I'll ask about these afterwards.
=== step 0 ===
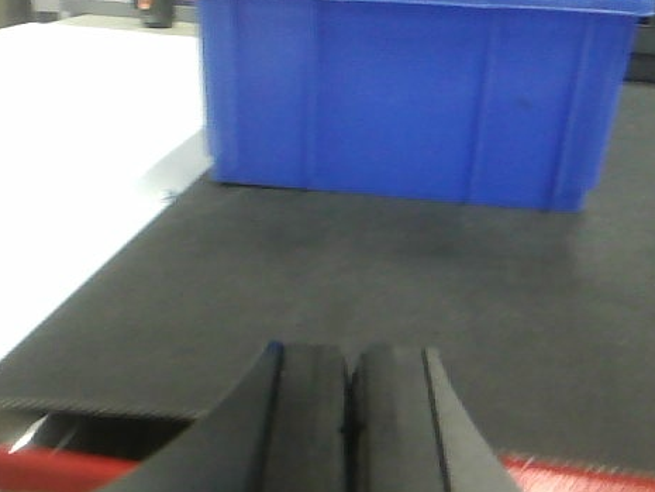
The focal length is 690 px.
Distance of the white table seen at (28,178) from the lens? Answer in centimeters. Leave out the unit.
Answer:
65.4
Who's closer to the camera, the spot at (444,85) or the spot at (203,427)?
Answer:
spot at (203,427)
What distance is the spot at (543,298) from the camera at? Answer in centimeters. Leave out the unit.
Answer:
44.0
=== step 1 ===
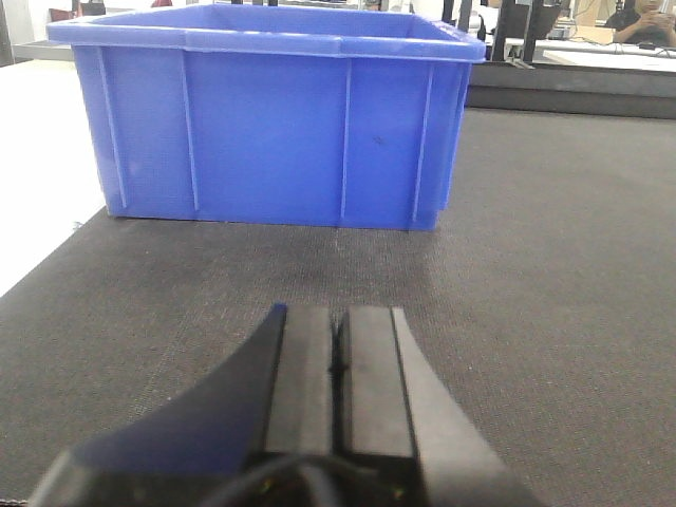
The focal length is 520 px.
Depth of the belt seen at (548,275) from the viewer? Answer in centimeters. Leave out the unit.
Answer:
43.0
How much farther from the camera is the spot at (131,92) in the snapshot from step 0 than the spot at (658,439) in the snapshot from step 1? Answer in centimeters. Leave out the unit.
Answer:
67.5
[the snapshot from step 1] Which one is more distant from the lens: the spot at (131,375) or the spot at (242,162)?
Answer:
spot at (242,162)
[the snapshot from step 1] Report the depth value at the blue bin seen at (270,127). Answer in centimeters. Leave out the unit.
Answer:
44.7
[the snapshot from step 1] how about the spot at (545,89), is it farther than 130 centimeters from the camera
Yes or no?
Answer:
No.
